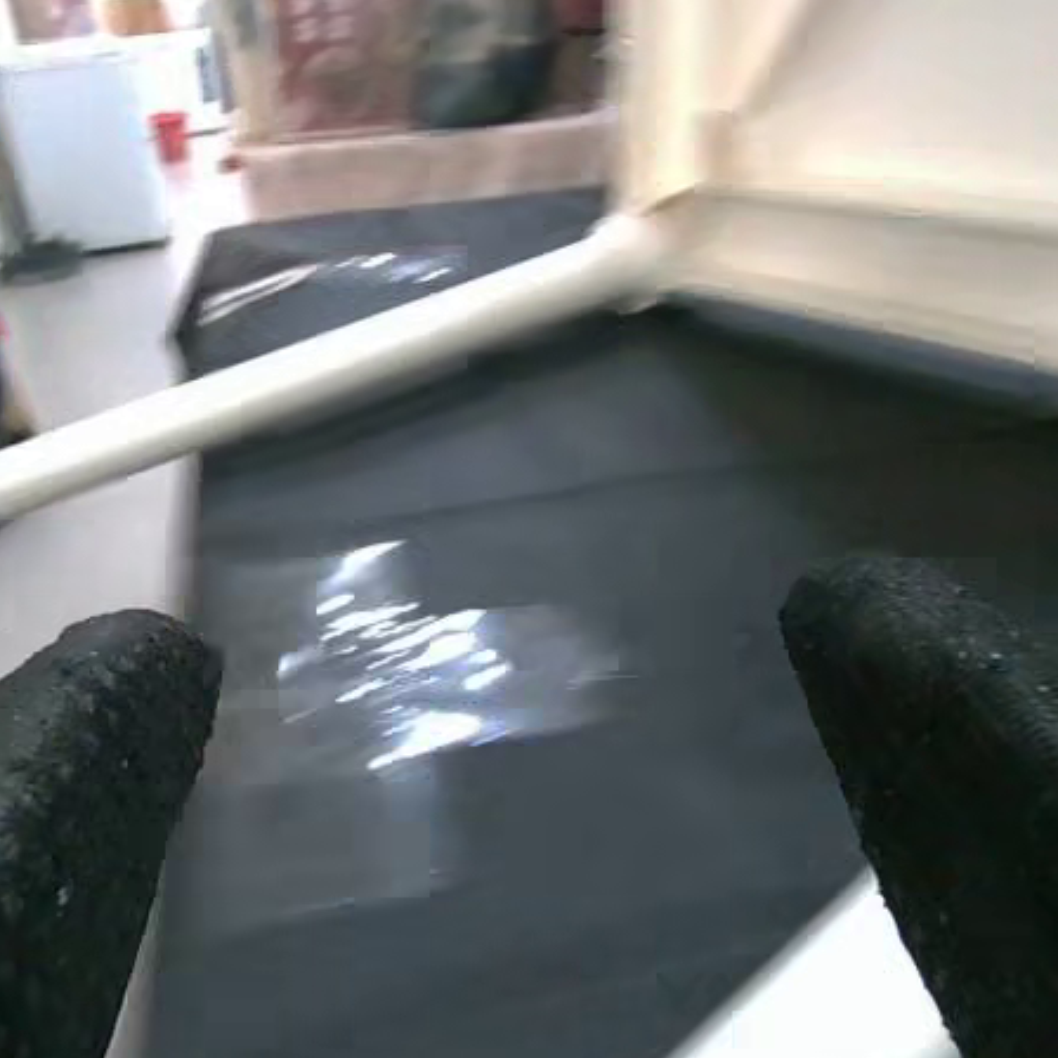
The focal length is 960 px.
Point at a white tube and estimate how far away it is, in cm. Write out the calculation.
Location: (390, 350)
Opposite edges: (297, 342), (323, 409)
Size in pixels = sqrt((323 - 297)^2 + (409 - 342)^2) = 72 px
True size: about 3.2 cm
Depth = focal length * true size / size in pixels = 960 * 3.2 / 72 = 42.7 cm
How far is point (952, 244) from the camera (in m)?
0.397
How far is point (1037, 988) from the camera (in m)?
0.066
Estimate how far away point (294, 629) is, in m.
0.300
